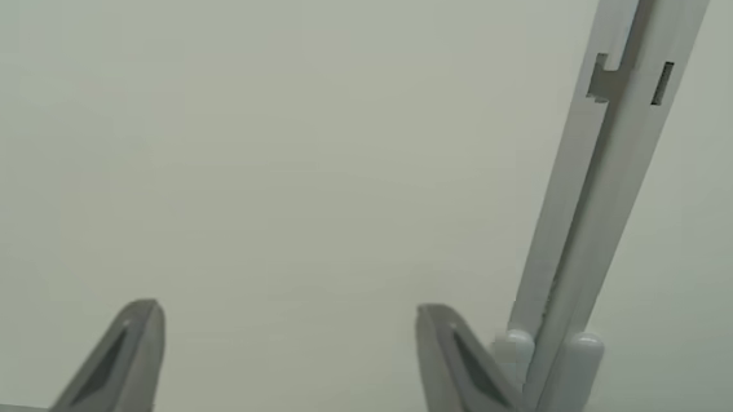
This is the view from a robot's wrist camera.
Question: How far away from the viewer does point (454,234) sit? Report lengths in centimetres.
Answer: Roughly 61.6 centimetres

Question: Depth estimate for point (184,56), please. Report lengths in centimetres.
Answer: Roughly 54.1 centimetres

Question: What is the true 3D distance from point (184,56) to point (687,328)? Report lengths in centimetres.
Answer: Roughly 55.1 centimetres

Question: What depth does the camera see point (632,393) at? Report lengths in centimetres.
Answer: Roughly 69.7 centimetres

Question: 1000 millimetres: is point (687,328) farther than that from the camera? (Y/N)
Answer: N

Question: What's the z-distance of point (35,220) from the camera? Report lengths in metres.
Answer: Roughly 0.580 metres

